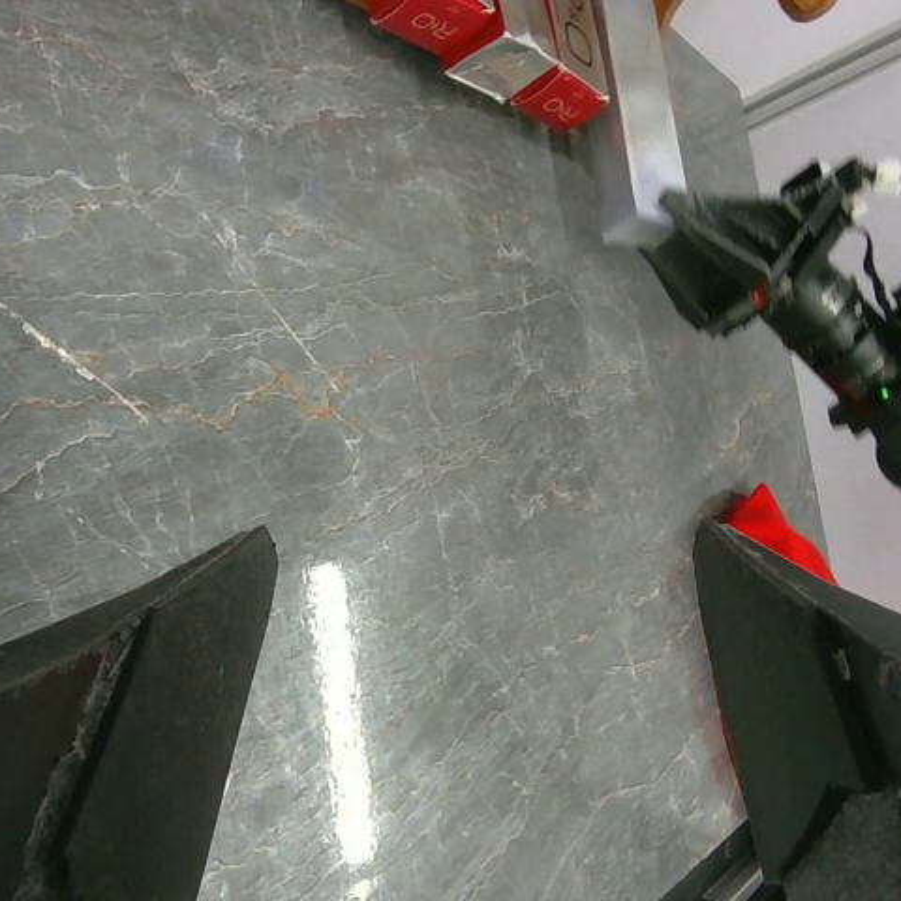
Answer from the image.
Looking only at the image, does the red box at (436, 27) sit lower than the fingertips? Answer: No.
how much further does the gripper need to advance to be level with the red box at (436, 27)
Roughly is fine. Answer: 31 centimetres from the fingertips.
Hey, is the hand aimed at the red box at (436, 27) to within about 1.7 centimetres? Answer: no
